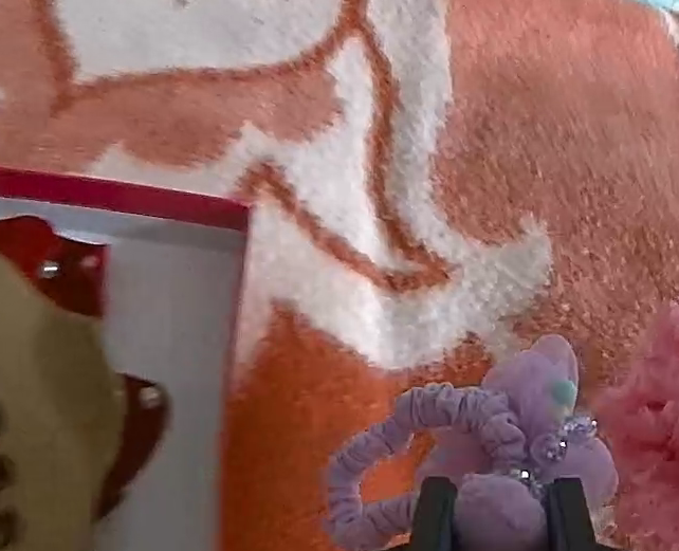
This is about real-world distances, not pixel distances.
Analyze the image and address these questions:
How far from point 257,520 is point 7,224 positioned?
0.151m

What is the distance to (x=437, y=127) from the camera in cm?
36.6

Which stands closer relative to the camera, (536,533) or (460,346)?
(536,533)

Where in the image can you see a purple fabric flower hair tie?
(505, 425)

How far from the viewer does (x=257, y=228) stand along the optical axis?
0.294 m

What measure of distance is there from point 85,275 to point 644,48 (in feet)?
1.365

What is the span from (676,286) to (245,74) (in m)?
0.262

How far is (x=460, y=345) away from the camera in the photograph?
29.0 cm

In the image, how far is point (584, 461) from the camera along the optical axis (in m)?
0.124

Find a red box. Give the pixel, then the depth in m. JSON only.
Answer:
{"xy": [34, 184], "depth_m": 0.249}

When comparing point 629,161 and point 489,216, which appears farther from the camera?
point 629,161

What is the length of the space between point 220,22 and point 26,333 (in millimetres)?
241

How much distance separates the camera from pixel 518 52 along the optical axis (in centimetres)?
40.9

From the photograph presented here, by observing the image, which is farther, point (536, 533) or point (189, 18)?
point (189, 18)

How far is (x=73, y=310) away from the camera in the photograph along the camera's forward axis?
0.233m

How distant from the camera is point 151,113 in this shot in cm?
31.5

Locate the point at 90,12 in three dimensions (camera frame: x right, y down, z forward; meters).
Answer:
(-0.151, -0.151, 0.338)

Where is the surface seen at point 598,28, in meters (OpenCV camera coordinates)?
(0.178, -0.185, 0.424)

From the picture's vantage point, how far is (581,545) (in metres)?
0.087
